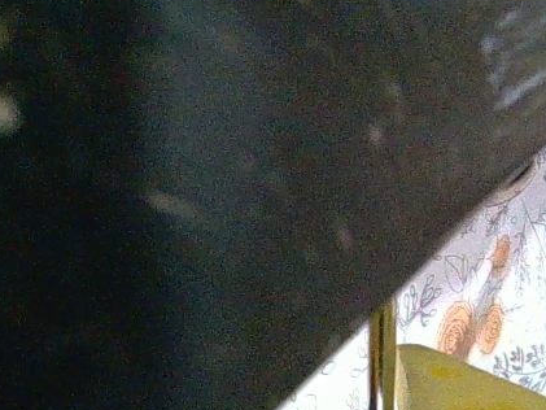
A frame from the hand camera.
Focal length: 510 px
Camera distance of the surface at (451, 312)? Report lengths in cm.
21.9 centimeters.

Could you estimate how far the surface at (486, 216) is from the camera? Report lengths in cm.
23.1 centimeters.

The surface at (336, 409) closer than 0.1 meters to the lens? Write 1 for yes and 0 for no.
0

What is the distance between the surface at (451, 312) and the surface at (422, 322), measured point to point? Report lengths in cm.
2.6 centimeters.

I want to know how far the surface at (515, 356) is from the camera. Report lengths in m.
0.283 meters.

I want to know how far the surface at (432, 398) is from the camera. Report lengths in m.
0.070 meters.

